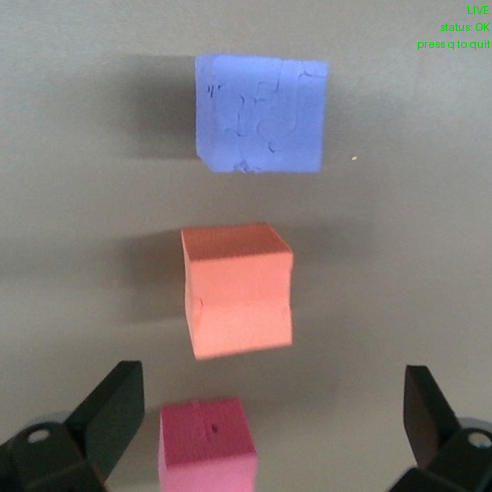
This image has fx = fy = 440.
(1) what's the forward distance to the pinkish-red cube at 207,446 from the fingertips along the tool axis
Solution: approx. 125 mm
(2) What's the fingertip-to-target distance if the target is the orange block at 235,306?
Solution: approx. 100 mm
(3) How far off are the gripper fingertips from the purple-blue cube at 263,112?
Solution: approx. 136 mm
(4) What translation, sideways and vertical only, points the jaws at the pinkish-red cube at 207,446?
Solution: 55 mm to the left and 101 mm down
